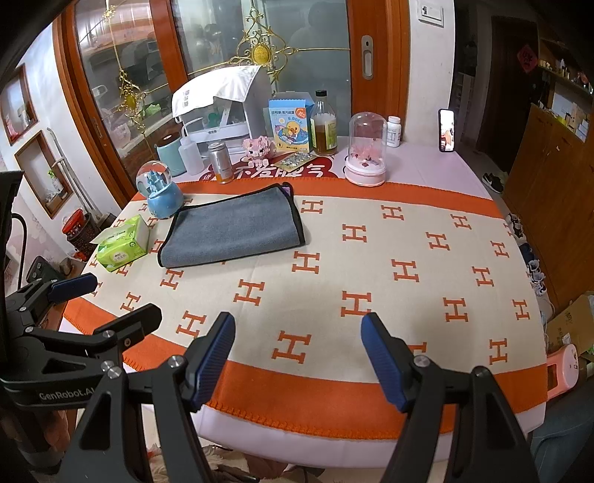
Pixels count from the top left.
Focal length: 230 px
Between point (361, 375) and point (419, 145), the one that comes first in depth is point (361, 375).
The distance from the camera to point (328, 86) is twenty-four inches.
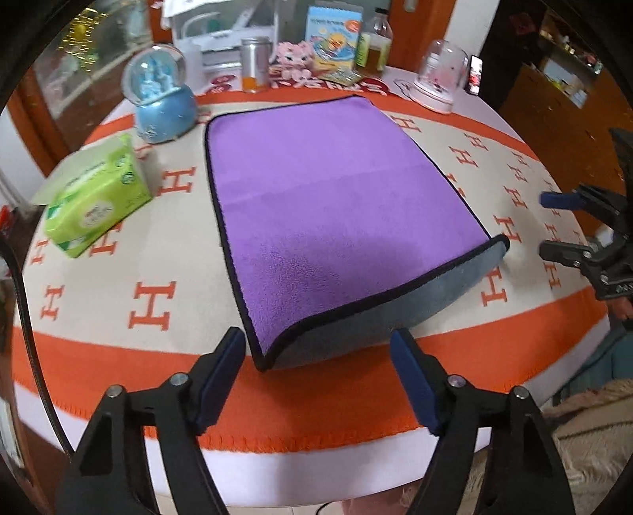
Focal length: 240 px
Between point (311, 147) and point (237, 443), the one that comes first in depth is point (237, 443).
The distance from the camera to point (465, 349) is seven inches.
